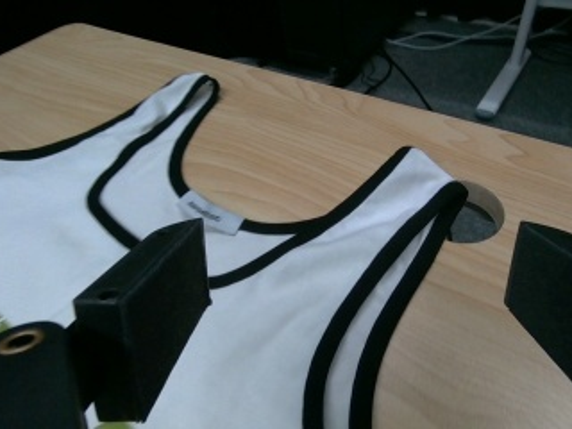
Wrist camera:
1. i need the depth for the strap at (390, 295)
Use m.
about 0.193 meters
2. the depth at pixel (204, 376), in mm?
about 185 millimeters
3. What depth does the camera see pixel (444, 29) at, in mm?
about 1872 millimeters
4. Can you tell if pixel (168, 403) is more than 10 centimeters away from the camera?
yes
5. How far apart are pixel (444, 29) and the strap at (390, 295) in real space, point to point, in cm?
about 207.5 centimeters
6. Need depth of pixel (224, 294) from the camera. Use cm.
about 21.2 centimeters
